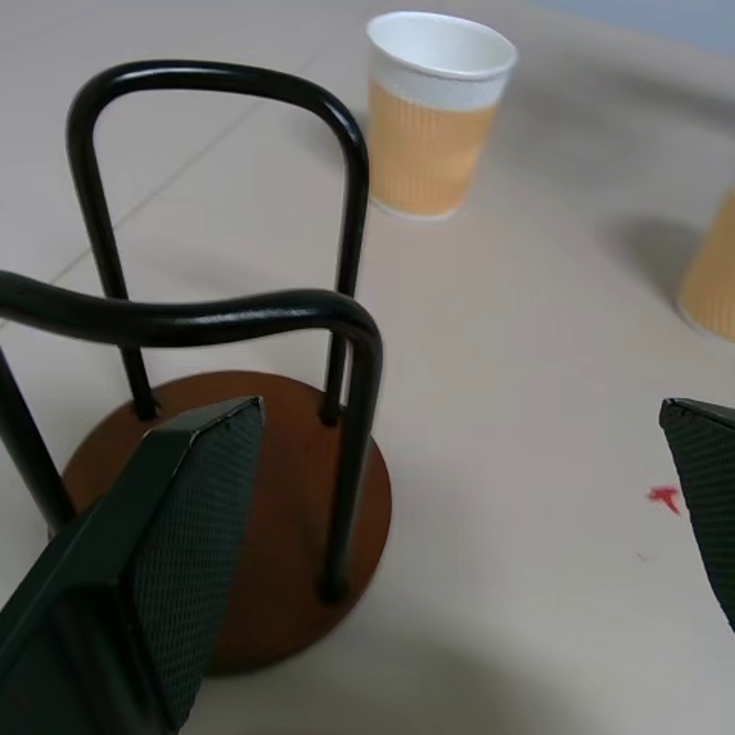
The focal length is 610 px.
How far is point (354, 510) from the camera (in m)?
0.151
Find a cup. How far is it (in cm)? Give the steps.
Location: (420, 146)
Opposite edges: (369, 115), (493, 115)
Span in pixels = 493 − 369 = 124 px
Physical span ≈ 6.0 cm
Distance from the camera = focal length × physical span / span in pixels = 610 × 6.0 / 124 = 29.5 cm
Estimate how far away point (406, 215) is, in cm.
32.9
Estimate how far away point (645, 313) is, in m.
0.308
